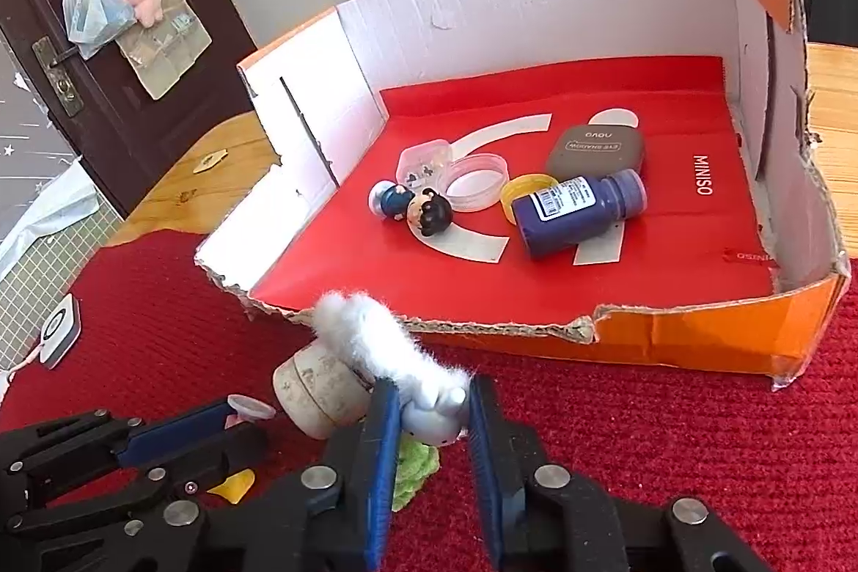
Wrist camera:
In this picture, the box at 672,16 is positioned, with respect to the white plush at 354,324, to the right.
To reach the small figurine at 427,211, the box at 672,16 would have to move horizontally in the image, toward the left.
Vertical direction of the box at 672,16 from the white plush at 354,324 in the frame: up
Toward the small figurine at 427,211, the white plush at 354,324 must move in the image in this vertical direction: up.
Carrying the bottle at 554,218 to the white plush at 354,324 means a horizontal move to the left in the frame.
